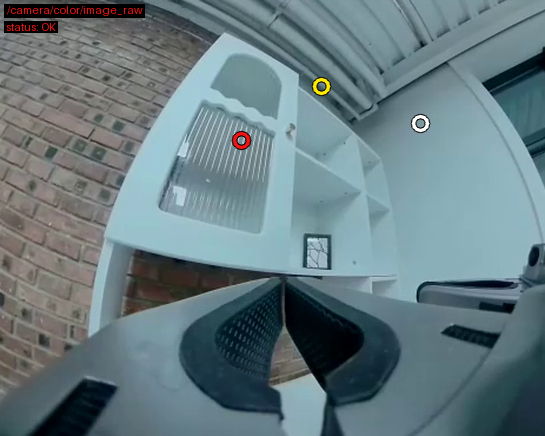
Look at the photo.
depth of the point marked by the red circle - 33.4 cm.
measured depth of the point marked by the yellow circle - 107.0 cm.
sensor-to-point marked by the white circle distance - 96.9 cm.
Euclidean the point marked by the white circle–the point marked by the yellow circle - 81.2 cm.
